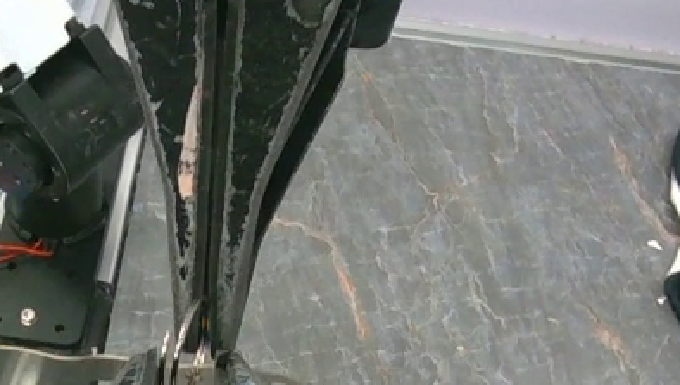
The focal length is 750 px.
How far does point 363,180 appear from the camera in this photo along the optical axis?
22.50 inches

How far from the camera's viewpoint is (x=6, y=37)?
1.178ft

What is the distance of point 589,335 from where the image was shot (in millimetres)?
533

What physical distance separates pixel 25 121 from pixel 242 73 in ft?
0.90

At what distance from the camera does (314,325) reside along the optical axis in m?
0.49

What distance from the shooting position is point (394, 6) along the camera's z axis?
175mm

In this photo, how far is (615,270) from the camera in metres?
0.57

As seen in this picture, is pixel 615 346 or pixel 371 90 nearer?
pixel 615 346

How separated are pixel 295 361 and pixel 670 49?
529 mm

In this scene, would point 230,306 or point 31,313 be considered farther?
point 31,313

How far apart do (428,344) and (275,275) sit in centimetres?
11.0

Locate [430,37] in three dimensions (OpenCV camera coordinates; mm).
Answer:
(72, -130, 682)

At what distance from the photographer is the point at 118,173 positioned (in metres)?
0.52

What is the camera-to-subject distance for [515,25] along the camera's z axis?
77.3cm

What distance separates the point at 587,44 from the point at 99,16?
1.453 ft

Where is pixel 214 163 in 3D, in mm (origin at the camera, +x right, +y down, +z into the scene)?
(-24, -5, 140)

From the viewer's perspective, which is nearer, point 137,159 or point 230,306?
point 230,306

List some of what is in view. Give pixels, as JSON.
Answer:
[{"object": "small split ring", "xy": [183, 368]}]
